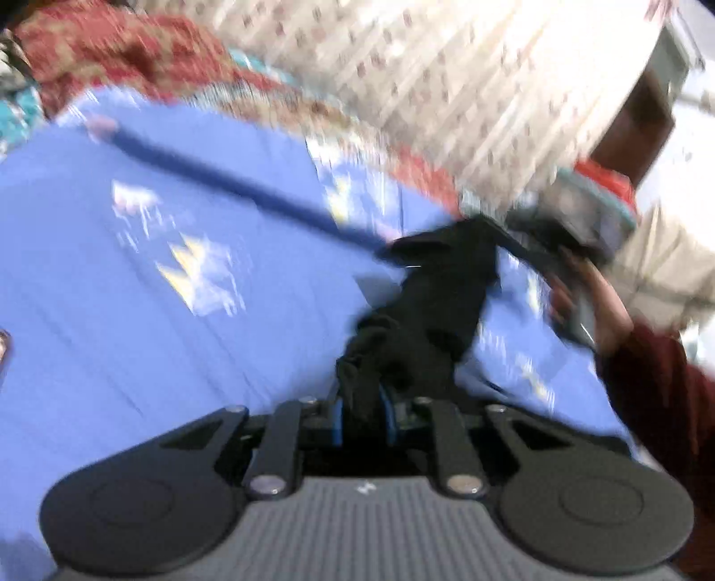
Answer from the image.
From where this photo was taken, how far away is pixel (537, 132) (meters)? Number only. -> 1.248
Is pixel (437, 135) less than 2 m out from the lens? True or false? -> true
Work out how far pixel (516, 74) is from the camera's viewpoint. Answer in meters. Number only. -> 1.067
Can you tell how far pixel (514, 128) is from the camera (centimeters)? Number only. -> 124.1
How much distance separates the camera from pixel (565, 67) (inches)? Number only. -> 40.4
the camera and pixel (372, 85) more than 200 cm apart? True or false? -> false
